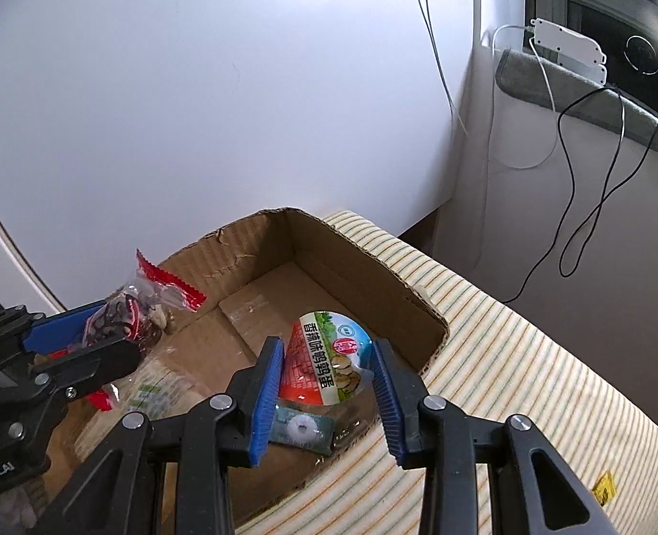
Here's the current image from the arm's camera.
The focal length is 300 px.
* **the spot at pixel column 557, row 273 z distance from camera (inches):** 16.8
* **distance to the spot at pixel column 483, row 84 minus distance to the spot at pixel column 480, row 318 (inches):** 6.2
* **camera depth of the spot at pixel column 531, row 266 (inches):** 18.6
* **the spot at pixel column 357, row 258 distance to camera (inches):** 7.6
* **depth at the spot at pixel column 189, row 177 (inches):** 8.2
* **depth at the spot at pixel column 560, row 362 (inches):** 6.9
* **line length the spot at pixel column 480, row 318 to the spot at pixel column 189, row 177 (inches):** 10.1
